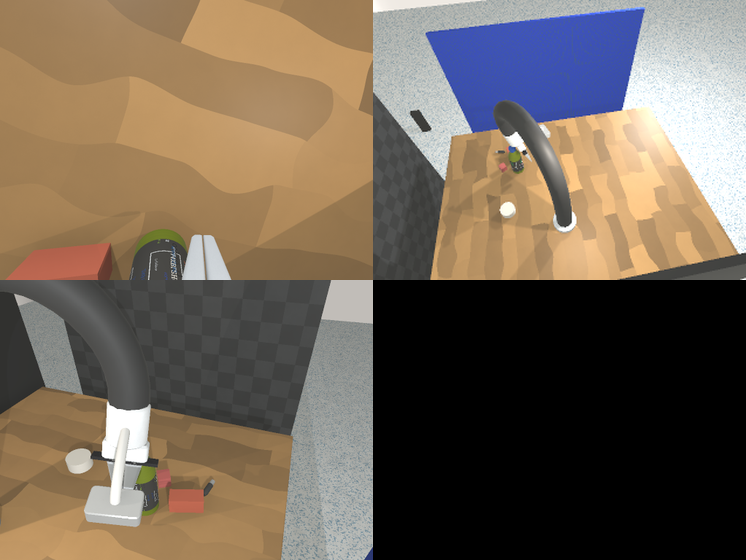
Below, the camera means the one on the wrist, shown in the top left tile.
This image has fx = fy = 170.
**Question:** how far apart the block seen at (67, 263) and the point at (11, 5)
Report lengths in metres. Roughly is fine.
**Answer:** 0.22 m

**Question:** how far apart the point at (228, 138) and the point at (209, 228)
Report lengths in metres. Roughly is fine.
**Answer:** 0.10 m

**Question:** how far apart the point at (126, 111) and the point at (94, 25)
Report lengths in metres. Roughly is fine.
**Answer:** 0.08 m

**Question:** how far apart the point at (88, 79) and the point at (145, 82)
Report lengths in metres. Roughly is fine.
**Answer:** 0.05 m

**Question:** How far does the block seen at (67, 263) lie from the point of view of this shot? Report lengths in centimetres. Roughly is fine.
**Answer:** 15 cm

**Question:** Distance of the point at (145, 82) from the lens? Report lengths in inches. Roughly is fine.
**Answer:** 6 in

